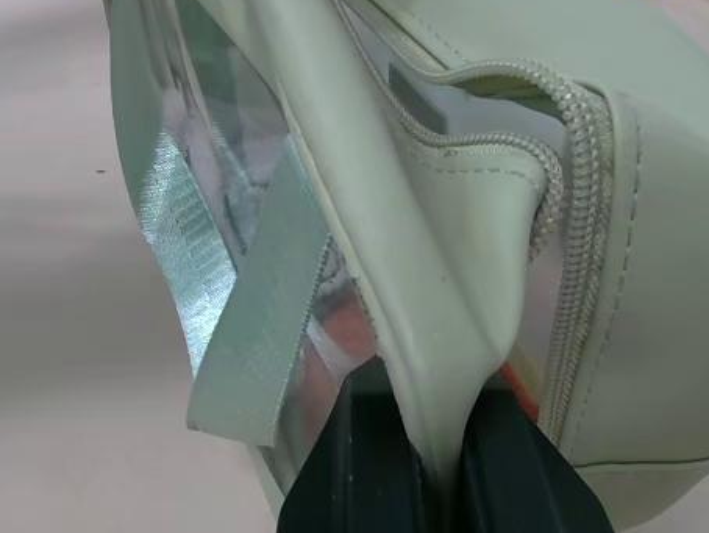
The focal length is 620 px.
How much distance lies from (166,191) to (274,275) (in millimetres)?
87

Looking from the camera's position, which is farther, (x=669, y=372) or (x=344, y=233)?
(x=669, y=372)

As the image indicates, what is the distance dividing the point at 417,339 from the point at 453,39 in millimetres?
56

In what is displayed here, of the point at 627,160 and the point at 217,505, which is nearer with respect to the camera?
the point at 627,160

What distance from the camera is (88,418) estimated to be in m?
0.212

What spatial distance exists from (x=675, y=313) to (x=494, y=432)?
0.138 feet

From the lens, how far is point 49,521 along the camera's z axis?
7.34 inches

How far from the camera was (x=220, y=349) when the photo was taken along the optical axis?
0.419 feet

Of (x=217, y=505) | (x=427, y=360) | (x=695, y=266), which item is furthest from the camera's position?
(x=217, y=505)

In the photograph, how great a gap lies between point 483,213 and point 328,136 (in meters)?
0.022

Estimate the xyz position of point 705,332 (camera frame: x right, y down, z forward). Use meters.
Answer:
(0.055, 0.010, 0.095)

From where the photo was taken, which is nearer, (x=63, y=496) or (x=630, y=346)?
(x=630, y=346)

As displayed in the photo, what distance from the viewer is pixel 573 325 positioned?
0.089 m

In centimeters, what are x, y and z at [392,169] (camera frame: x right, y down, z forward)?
(0.5, -1.2, 7.8)

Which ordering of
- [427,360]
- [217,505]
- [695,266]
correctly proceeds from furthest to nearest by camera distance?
[217,505], [695,266], [427,360]

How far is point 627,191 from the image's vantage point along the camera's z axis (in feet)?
0.268

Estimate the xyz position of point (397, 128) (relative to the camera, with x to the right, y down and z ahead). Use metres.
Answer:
(0.006, -0.019, 0.088)

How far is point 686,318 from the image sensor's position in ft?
0.305

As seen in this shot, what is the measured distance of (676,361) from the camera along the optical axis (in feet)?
0.319

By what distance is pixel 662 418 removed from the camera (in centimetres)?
10.4

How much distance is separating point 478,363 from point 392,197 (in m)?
0.022

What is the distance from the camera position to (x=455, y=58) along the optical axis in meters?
0.097
